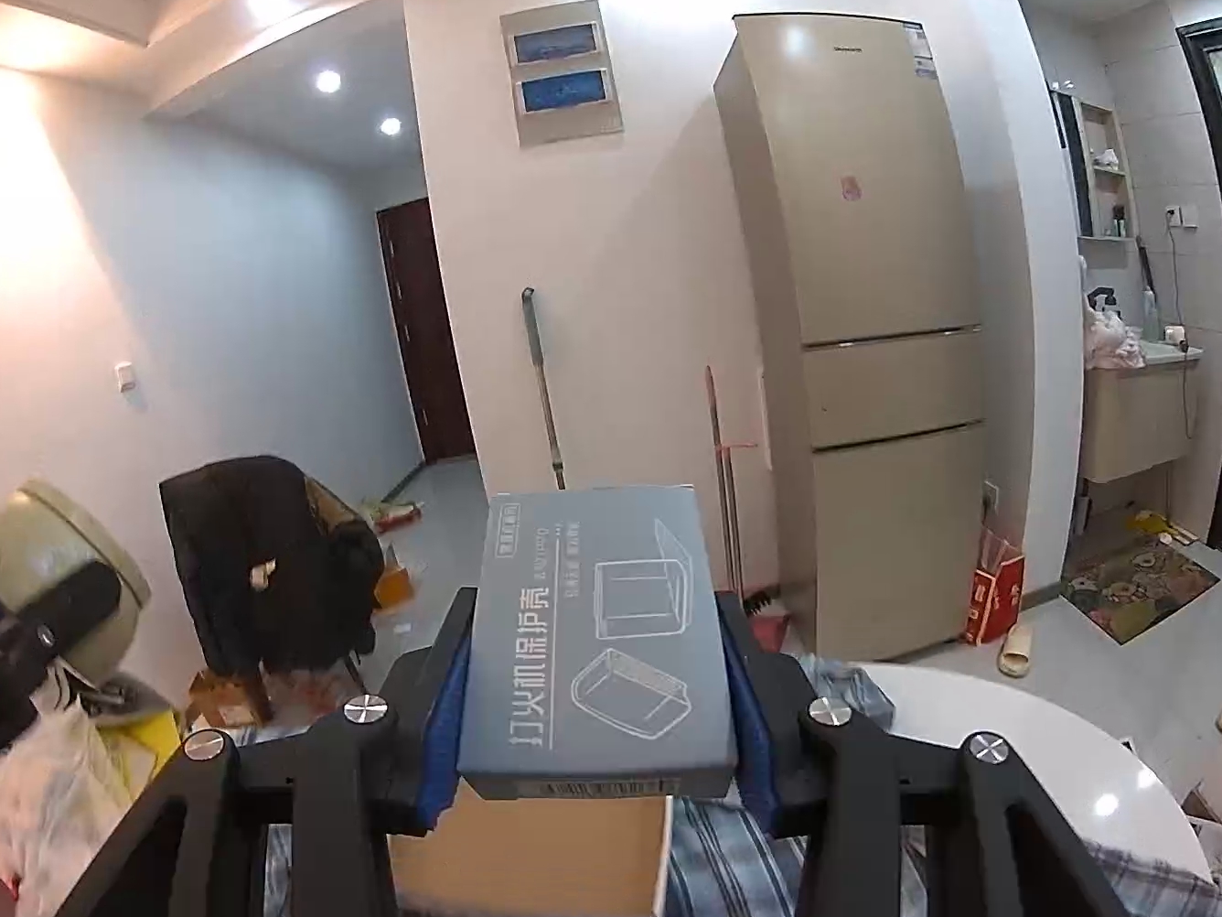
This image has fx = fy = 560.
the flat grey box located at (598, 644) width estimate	0.04 m
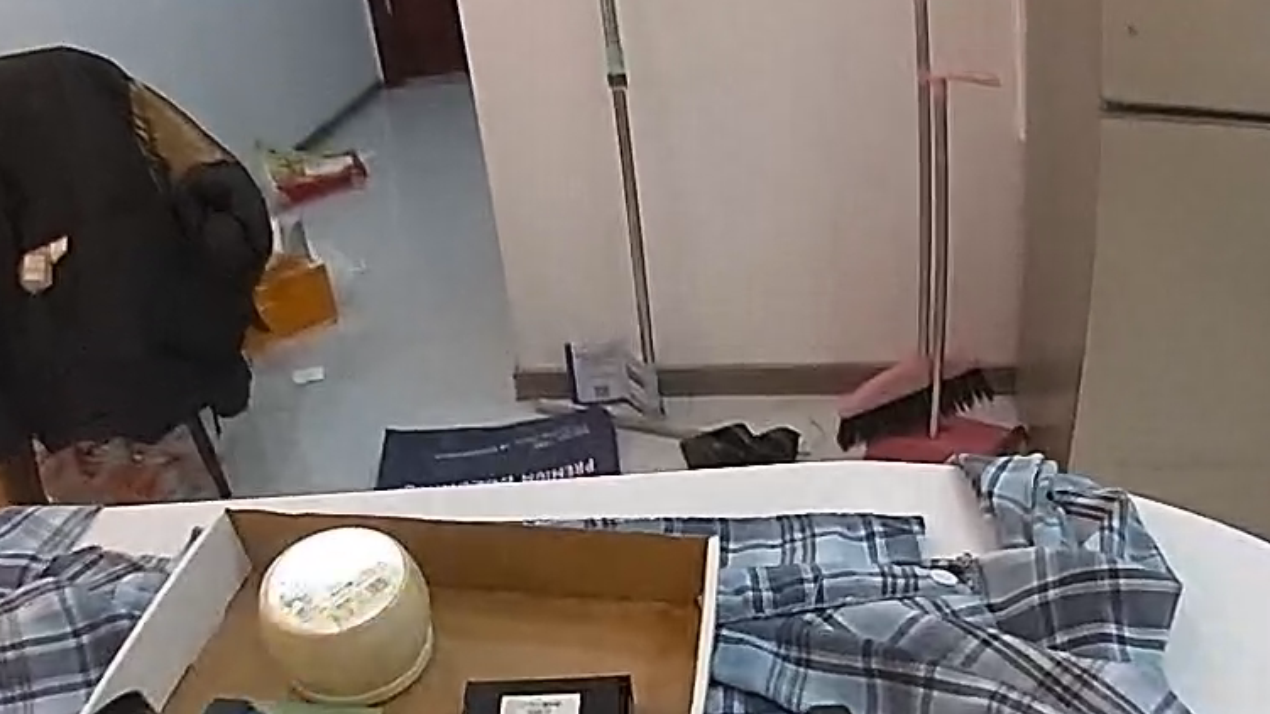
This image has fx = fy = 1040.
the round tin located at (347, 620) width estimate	0.07 m
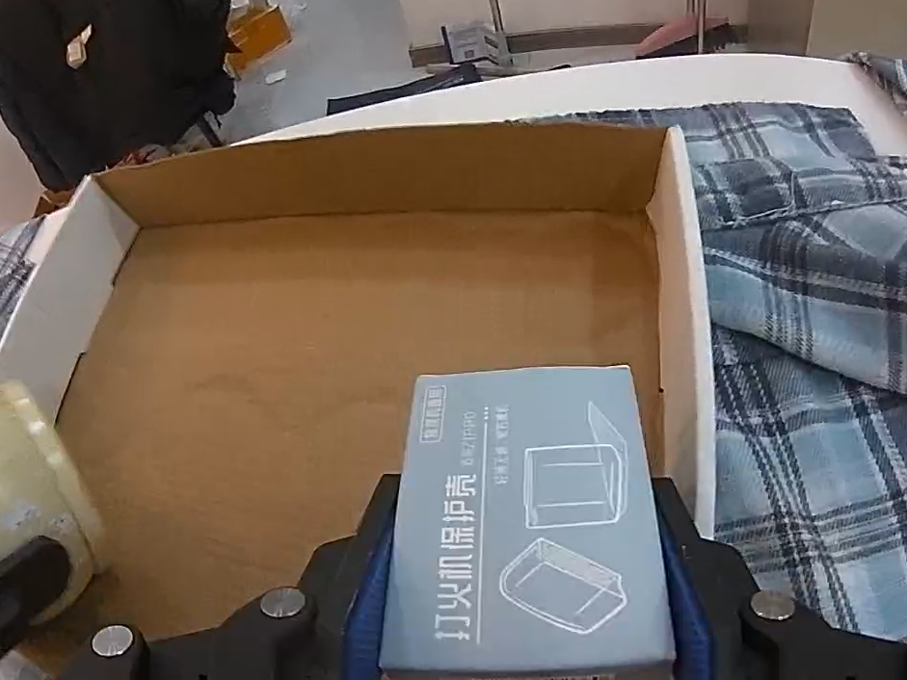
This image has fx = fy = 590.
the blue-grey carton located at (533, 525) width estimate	0.04 m
